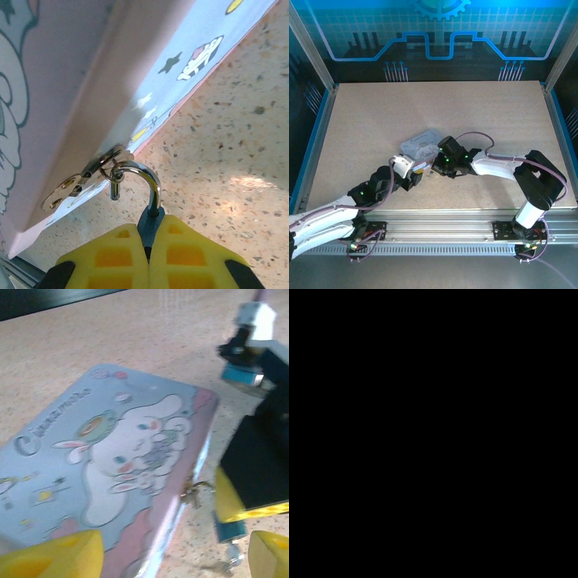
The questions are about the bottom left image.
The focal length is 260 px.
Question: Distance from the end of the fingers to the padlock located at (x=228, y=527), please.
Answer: That's about 9.6cm.

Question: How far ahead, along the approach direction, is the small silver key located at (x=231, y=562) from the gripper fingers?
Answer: Around 7.1cm to go.

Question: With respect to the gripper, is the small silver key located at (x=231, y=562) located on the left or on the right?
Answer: From what I can see, right.

